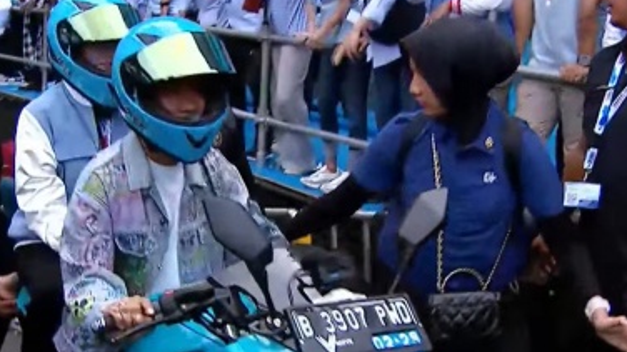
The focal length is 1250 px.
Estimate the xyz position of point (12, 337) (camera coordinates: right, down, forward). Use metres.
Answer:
(-1.84, 0.99, 7.52)

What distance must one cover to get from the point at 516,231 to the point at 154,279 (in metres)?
1.28

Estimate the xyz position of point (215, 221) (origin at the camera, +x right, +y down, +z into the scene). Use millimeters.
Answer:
(-229, 106, 2931)

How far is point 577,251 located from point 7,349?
4.31m

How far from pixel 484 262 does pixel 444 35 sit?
0.75 m

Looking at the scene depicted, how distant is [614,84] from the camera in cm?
424

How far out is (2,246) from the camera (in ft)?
17.5

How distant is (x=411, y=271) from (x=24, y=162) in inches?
55.1

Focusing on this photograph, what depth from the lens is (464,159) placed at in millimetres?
4094

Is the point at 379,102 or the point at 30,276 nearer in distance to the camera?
the point at 30,276

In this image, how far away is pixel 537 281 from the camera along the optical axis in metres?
4.58

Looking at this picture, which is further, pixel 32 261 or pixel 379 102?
pixel 379 102

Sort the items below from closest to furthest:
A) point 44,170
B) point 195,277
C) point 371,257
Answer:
point 195,277, point 44,170, point 371,257

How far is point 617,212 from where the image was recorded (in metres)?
4.16

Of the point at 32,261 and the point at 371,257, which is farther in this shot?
the point at 371,257

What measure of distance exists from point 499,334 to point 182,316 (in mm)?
1511

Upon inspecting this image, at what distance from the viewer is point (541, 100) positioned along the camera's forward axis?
6007 millimetres

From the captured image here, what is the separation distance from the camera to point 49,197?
4.28 m

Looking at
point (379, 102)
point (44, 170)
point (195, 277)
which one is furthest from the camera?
point (379, 102)

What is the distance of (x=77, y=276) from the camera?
344cm

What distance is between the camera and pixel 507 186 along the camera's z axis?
410 centimetres

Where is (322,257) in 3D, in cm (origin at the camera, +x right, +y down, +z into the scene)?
(2, 21, 320)

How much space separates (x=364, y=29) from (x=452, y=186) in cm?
352
